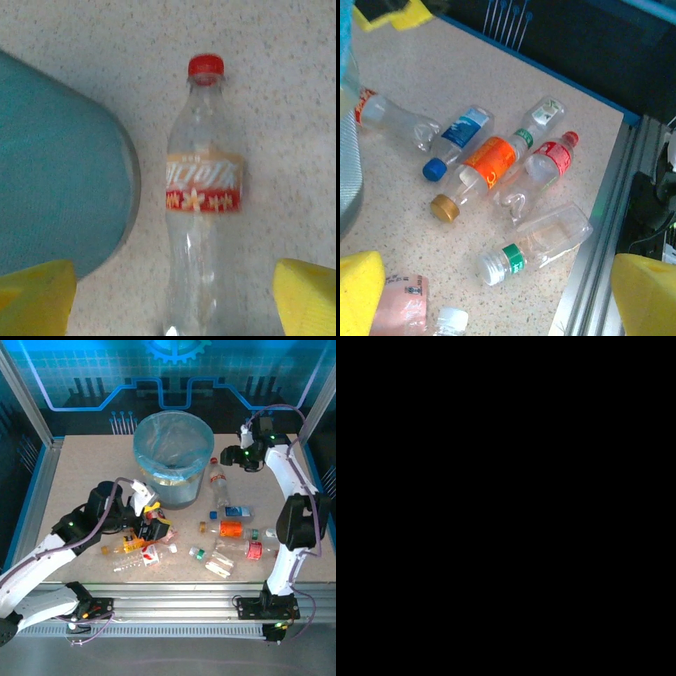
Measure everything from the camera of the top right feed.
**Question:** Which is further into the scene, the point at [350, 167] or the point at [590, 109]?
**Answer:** the point at [590, 109]

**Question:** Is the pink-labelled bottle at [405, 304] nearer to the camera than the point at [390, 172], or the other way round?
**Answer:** the pink-labelled bottle at [405, 304]

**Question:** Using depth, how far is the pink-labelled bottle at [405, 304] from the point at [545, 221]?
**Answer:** 0.197 m

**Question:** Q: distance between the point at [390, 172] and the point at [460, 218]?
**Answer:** 0.132 m

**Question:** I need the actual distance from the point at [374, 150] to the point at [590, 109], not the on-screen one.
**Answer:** 0.481 m

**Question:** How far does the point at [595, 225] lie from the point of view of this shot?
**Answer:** 0.462 m

